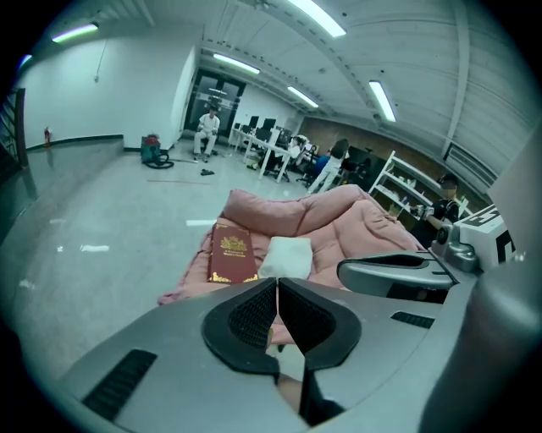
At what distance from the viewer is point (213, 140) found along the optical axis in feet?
7.856

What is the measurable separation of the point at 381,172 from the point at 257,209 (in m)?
3.464

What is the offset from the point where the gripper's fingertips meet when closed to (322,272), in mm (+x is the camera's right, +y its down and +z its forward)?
(178, 167, 345)

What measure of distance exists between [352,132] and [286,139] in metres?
2.830

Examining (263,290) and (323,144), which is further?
(323,144)

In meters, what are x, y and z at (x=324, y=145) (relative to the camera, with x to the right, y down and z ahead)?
(1.845, -2.587, 4.147)

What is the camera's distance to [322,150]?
424.1 cm

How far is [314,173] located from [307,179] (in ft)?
0.894

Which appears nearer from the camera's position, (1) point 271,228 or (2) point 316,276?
(2) point 316,276

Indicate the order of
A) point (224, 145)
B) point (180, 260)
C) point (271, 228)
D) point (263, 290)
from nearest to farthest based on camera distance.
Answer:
1. point (263, 290)
2. point (271, 228)
3. point (180, 260)
4. point (224, 145)

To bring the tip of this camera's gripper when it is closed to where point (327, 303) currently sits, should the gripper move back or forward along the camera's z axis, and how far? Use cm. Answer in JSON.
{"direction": "back", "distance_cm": 4.9}

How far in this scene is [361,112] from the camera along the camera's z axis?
8.604ft

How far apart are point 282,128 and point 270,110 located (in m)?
3.226

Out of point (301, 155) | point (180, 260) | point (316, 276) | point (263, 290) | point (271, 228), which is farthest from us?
point (301, 155)

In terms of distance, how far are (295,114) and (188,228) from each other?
236.19 inches

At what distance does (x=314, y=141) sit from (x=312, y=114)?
51.33 inches

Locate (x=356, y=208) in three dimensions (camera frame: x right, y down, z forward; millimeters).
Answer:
(373, -34, 525)

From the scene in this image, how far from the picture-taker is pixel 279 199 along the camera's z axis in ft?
7.104

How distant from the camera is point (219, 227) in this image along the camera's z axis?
51.4 centimetres

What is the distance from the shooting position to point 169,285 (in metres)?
0.599

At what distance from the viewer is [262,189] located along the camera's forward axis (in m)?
2.239

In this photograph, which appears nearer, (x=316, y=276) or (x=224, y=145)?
(x=316, y=276)

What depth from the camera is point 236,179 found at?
218.9 centimetres

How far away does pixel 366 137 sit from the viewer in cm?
305.6

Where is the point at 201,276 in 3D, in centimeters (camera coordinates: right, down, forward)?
(-24.3, 20.4, 37.1)

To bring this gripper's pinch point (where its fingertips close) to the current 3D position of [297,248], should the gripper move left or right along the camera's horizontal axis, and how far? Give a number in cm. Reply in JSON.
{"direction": "right", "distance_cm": 9.0}

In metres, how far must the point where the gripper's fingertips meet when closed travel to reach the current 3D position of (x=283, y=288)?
0.014
